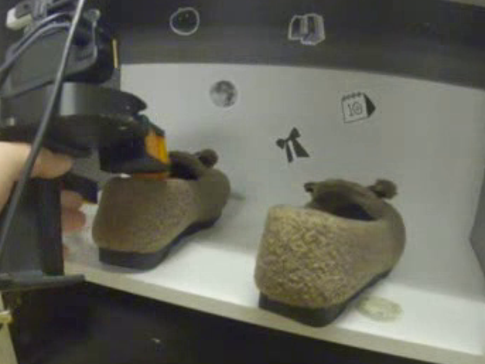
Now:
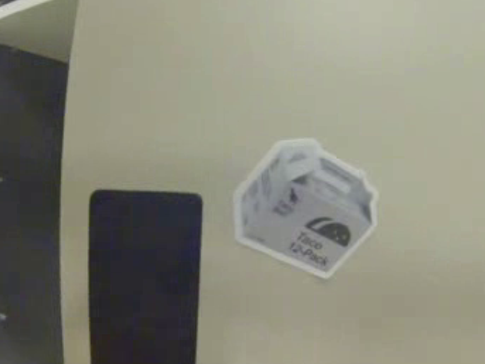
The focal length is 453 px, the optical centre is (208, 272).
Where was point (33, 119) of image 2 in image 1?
out of view
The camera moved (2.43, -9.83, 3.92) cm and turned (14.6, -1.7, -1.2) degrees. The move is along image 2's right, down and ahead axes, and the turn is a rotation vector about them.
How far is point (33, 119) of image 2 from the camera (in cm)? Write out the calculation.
Match in image 1: out of view, so can't triangulate
Estimated depth ≈ 44.4 cm
